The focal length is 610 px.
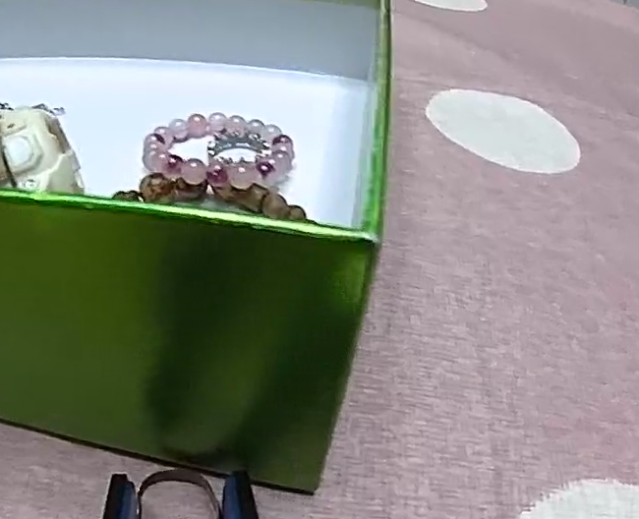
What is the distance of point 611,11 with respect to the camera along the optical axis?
0.45m

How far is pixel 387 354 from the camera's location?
163mm

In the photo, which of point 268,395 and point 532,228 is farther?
point 532,228

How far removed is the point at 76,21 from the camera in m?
0.27

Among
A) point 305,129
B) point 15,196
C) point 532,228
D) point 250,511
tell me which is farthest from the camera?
point 305,129

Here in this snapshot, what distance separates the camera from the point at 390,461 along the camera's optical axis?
0.14 meters

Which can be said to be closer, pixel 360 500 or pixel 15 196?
pixel 15 196

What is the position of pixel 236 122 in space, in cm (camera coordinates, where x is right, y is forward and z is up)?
(-3.0, 22.9, 5.3)

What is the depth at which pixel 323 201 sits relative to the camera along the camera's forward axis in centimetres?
20.4

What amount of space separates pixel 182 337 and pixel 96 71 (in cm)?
21.9

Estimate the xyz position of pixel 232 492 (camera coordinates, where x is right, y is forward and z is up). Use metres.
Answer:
(-0.016, 0.114, -0.046)

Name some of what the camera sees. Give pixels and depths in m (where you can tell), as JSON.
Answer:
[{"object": "cream watch", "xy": [16, 153], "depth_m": 0.148}, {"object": "pink bead bracelet", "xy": [215, 148]}]

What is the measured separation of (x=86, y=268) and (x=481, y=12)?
14.90 inches

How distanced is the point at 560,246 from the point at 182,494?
0.16m

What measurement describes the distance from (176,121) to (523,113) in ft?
0.54

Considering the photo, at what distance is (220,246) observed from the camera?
0.08 metres

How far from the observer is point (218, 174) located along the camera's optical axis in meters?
0.19

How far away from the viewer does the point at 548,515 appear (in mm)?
132
